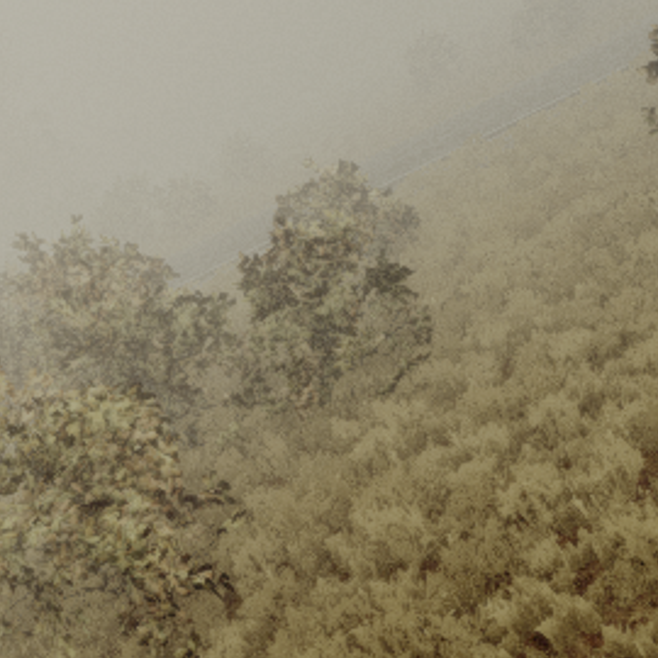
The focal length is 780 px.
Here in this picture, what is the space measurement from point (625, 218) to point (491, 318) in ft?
8.12

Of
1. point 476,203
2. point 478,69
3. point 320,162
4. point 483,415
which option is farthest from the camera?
point 478,69

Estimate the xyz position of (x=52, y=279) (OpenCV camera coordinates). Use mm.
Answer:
(-4494, -794, 12146)

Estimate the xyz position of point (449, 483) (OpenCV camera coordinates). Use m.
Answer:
(1.10, 1.49, 7.53)

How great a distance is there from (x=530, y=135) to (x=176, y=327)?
13.6 m

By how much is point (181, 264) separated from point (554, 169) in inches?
538

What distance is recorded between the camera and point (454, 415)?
348 inches

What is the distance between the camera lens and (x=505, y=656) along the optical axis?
5.46 m

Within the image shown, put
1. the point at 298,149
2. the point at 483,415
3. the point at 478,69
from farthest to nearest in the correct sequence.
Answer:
the point at 298,149 → the point at 478,69 → the point at 483,415

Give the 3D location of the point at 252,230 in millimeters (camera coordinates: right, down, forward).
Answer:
(-2760, -3293, 26620)

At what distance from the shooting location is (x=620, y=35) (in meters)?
31.3

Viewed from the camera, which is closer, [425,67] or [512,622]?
[512,622]

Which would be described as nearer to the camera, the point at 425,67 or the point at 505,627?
the point at 505,627

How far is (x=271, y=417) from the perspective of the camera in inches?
403

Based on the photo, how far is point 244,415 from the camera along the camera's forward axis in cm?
1062

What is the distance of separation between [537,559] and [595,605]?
0.61 meters

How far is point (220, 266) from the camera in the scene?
23.8m

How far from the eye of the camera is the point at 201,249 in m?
27.7

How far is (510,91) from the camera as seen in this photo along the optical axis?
30241 millimetres

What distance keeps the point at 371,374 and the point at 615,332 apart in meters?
3.16

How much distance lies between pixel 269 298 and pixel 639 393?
4.51 meters

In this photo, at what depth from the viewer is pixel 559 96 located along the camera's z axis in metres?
25.0

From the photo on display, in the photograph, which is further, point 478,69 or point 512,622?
point 478,69
